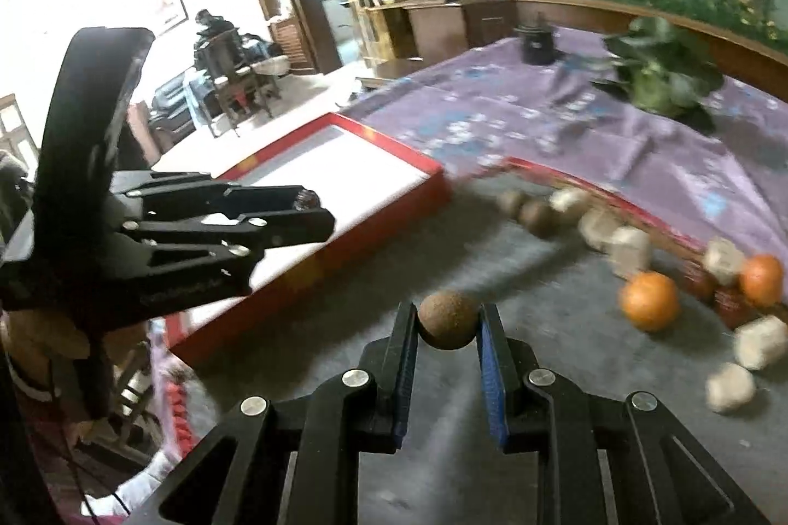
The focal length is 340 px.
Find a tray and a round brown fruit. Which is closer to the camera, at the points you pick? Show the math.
Tray: pixel (350, 167), depth ≈ 34.7 cm
Round brown fruit: pixel (447, 318), depth ≈ 10.9 cm
Compare the depths: 10.9 < 34.7
Answer: round brown fruit
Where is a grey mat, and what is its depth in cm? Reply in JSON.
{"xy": [606, 364], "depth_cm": 16.1}
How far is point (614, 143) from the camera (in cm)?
30.3
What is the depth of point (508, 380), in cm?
7.5
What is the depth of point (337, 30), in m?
3.53
